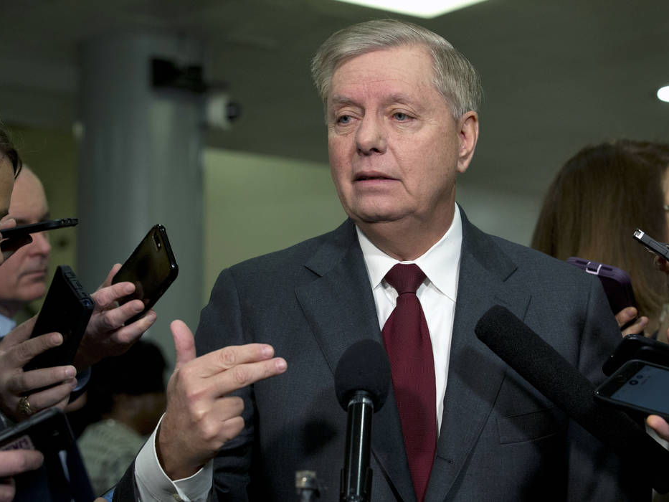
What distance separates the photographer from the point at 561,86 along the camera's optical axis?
22.0 feet

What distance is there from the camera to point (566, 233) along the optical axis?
234 cm

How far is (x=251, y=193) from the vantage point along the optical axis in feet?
34.8

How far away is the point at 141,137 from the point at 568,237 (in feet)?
11.7

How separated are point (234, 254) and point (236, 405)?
363 inches

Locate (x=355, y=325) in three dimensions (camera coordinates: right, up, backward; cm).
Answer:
(4, -14, -163)

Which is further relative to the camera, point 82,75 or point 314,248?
point 82,75

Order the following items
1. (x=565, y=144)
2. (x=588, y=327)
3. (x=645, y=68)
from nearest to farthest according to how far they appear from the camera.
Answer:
1. (x=588, y=327)
2. (x=645, y=68)
3. (x=565, y=144)

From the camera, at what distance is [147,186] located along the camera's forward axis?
5.27 meters

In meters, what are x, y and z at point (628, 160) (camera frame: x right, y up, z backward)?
(0.82, 0.25, -2.36)

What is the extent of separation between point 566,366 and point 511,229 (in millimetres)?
10298

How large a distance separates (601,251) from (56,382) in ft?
4.62

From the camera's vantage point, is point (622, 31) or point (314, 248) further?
point (622, 31)

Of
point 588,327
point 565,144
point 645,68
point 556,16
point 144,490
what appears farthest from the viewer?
point 565,144

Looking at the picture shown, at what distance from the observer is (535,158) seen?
9222 mm

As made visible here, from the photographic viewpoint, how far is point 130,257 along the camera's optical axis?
180 cm

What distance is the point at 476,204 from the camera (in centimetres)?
1101

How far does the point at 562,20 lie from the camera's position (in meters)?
5.27

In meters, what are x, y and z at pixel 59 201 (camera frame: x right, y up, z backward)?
(-2.77, 0.50, -8.69)

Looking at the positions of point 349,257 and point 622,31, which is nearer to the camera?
point 349,257

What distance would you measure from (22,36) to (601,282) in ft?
16.1

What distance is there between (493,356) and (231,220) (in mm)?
9099

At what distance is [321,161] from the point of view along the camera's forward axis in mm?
9559
